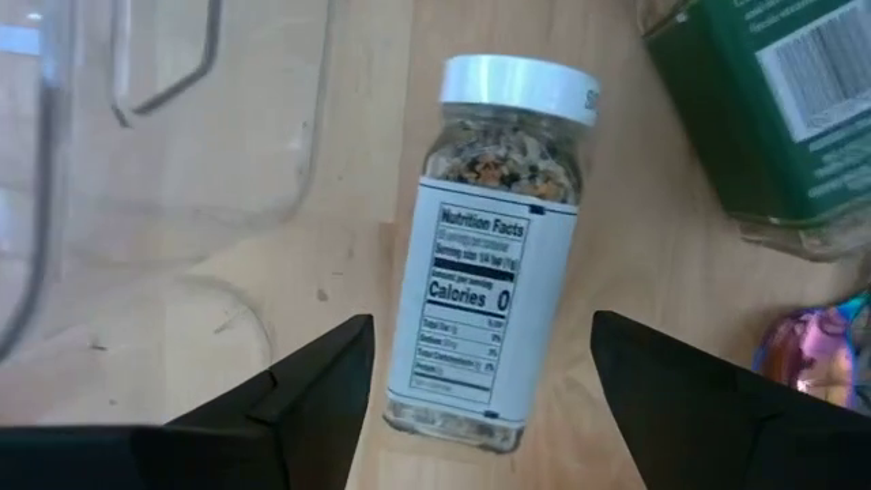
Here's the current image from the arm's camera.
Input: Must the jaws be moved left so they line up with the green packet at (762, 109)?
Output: No.
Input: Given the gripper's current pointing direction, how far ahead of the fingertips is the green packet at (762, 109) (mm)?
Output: 9 mm.
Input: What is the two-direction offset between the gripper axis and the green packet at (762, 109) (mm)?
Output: Right by 64 mm, up by 51 mm.
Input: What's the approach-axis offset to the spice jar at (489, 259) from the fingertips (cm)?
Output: 0.6 cm.
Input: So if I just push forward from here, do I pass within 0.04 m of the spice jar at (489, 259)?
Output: Yes.
